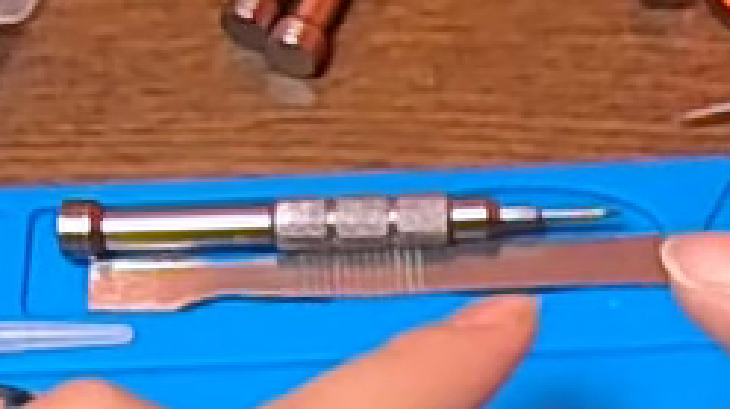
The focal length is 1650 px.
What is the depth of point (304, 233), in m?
0.31
